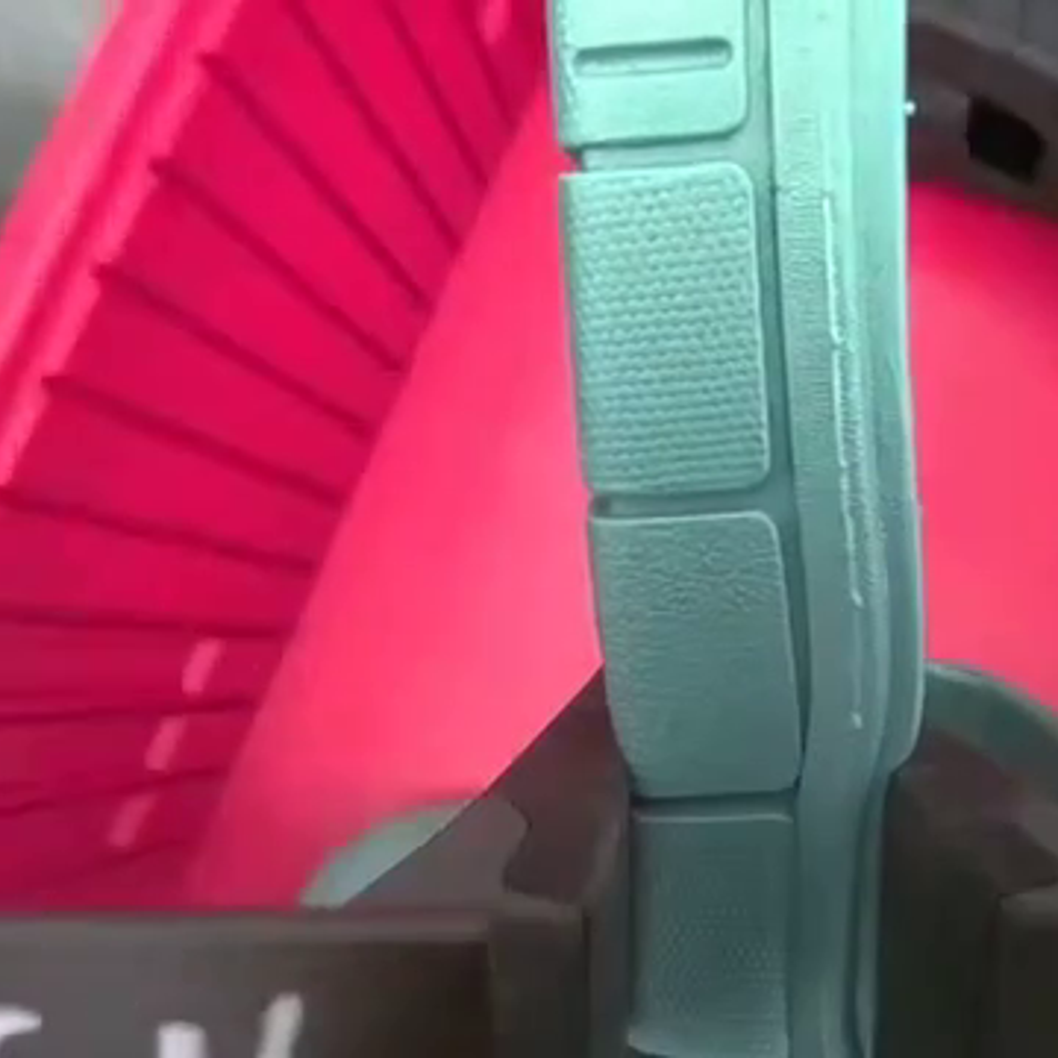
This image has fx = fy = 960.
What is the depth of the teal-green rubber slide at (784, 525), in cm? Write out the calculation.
Actual span: about 2.7 cm
Endpoints: (590, 532), (913, 522)
Apparent span = sqrt((913 - 590)^2 + (532 - 522)^2) = 323 px
Distance = focal length * actual span / apparent span = 960 * 2.7 / 323 = 8.0 cm
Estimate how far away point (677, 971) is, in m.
0.084
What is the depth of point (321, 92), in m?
0.297
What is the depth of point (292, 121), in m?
0.289
